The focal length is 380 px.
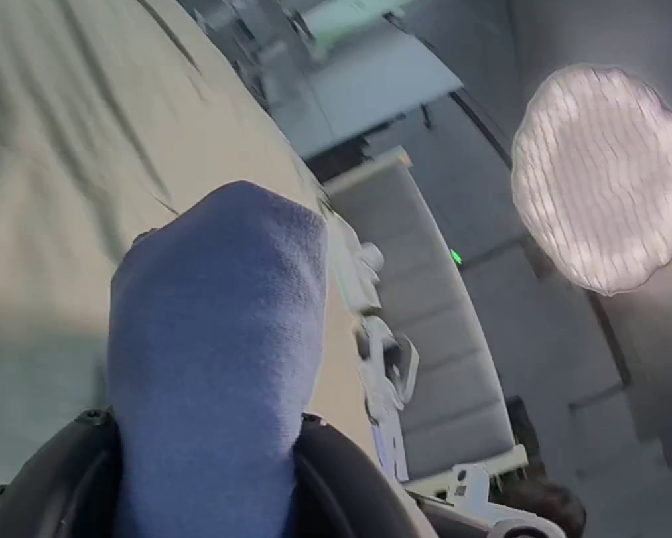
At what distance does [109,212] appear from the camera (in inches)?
10.47

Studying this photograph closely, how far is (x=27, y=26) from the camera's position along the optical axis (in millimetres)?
212

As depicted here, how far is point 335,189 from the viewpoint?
156.0 cm

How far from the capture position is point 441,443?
1063mm

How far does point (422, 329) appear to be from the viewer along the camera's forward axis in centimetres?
121.9

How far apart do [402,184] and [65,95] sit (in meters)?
1.320

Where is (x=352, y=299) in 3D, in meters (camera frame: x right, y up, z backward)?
(0.049, -0.087, -1.097)

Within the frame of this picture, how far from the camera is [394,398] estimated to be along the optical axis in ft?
3.211

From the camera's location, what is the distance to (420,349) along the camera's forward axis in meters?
1.194

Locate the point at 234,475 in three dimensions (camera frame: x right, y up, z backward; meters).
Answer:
(-0.020, -0.047, -0.075)

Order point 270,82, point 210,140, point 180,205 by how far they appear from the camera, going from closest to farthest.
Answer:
point 180,205 → point 210,140 → point 270,82

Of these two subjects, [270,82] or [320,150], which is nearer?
[320,150]

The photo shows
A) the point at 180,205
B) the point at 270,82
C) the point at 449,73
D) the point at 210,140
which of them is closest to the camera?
the point at 180,205

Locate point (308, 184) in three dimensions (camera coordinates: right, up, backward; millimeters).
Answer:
(-91, 290, -1288)

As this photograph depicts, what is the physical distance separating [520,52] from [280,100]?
623.3 centimetres

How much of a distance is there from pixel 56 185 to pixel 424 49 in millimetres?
3884

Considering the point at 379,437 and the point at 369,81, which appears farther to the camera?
the point at 369,81

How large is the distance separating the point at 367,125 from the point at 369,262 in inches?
88.22

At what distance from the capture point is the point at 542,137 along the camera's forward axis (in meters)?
1.435

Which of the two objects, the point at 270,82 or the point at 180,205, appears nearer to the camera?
the point at 180,205

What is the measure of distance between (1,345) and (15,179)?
0.116 meters

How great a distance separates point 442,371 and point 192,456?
1168 mm

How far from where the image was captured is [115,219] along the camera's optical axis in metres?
0.272
